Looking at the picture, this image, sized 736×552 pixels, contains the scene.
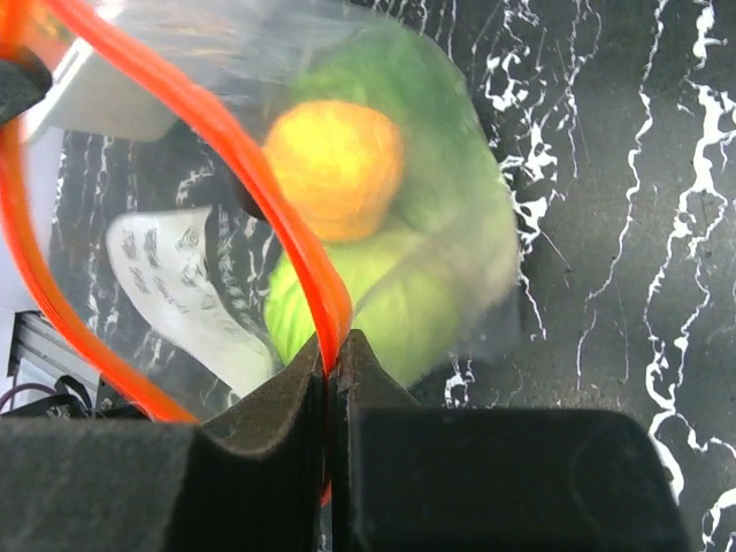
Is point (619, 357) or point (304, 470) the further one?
point (619, 357)

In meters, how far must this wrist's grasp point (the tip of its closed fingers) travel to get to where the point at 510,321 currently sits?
0.233

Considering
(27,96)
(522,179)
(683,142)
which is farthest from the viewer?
(522,179)

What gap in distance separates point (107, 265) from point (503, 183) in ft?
1.568

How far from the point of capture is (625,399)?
316 millimetres

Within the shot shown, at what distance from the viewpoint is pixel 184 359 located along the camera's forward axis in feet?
1.723

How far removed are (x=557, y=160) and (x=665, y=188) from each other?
68 mm

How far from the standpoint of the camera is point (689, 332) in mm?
300

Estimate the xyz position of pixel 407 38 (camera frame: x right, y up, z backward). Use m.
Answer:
(0.031, 0.188, -0.396)

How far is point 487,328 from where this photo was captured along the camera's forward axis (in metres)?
0.361

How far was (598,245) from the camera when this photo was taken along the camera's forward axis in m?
0.326

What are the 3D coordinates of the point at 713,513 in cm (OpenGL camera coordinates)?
(20.3, -14.0, -29.2)

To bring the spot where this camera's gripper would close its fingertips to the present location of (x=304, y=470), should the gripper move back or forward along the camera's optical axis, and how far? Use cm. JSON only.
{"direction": "back", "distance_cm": 6.4}

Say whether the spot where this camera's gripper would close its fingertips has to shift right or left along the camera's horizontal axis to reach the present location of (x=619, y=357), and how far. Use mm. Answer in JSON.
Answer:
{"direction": "right", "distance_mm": 171}

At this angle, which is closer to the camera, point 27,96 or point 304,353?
point 304,353

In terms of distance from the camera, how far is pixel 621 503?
3.0cm

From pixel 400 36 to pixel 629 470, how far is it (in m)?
0.418

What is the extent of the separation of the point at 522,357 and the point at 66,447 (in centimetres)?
34.3

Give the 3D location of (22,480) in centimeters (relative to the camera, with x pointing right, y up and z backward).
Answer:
(-2.2, -1.3, -3.1)

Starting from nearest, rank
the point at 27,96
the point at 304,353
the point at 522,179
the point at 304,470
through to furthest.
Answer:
the point at 304,470
the point at 304,353
the point at 27,96
the point at 522,179

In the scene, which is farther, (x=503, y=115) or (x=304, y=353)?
(x=503, y=115)

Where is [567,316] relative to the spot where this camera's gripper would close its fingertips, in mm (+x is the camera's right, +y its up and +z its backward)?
(144, -9, -185)

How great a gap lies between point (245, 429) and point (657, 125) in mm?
327

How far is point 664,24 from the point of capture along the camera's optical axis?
309 millimetres

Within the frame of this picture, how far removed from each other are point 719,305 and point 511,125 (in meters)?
0.174

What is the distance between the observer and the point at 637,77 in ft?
1.035

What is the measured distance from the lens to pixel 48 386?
648mm
